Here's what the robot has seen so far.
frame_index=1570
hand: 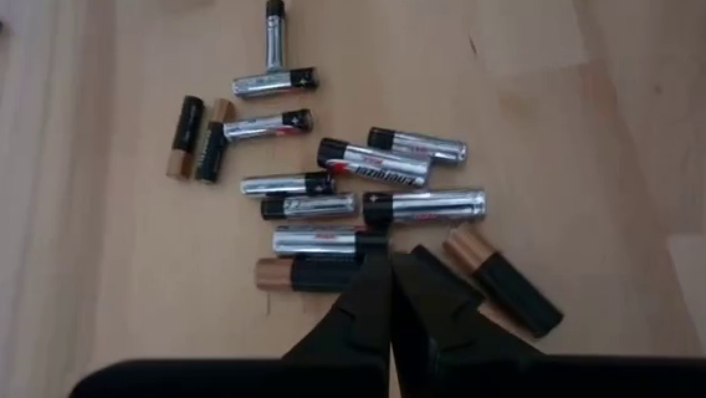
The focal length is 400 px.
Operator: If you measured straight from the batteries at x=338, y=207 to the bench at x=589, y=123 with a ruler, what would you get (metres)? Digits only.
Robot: 0.110
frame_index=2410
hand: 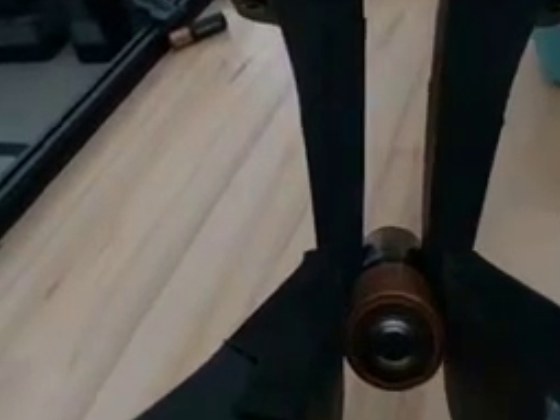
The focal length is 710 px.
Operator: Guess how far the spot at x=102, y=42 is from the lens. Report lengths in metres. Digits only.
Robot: 2.555
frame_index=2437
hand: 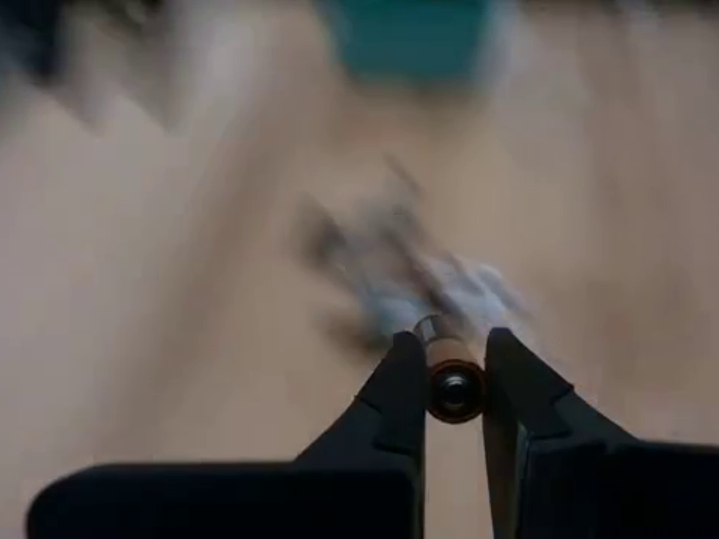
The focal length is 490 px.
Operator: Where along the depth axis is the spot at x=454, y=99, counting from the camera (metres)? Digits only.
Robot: 0.429
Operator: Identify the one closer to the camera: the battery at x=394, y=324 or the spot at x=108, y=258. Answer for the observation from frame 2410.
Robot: battery at x=394, y=324
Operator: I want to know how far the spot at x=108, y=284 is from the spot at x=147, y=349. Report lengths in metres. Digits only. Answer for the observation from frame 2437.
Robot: 0.064
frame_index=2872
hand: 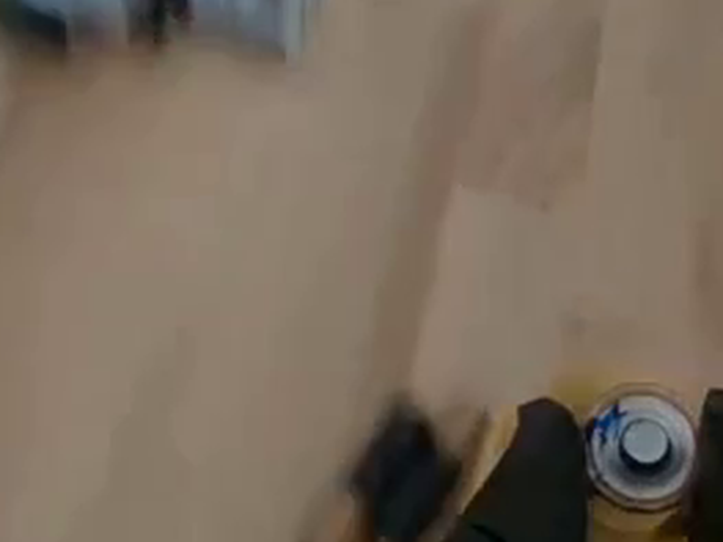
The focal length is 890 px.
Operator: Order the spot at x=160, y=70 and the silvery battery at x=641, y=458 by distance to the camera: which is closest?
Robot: silvery battery at x=641, y=458
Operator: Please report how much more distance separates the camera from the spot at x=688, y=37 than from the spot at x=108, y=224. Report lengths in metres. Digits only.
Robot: 0.074
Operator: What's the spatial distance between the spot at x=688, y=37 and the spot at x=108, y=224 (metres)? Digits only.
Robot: 0.234
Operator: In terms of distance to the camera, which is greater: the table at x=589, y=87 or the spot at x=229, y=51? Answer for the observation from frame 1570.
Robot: spot at x=229, y=51
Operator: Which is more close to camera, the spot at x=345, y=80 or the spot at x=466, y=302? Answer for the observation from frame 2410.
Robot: spot at x=466, y=302
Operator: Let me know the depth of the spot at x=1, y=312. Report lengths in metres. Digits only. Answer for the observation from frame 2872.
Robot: 0.260
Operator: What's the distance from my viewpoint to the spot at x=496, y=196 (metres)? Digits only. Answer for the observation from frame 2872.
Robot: 0.303
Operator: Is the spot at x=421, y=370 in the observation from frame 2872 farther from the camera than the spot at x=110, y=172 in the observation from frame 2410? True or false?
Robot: false
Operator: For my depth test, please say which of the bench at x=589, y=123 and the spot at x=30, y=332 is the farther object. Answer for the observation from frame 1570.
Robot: spot at x=30, y=332
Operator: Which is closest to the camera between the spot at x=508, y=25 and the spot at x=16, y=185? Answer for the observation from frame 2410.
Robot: spot at x=508, y=25
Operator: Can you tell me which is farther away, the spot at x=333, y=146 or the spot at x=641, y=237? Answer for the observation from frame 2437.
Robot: spot at x=333, y=146
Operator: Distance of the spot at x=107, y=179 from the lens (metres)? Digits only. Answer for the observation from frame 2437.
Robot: 0.398
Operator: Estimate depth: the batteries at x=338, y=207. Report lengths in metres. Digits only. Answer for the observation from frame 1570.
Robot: 0.173
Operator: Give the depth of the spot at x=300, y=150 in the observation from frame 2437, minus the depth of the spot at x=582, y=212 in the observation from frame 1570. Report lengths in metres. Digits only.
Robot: 0.242
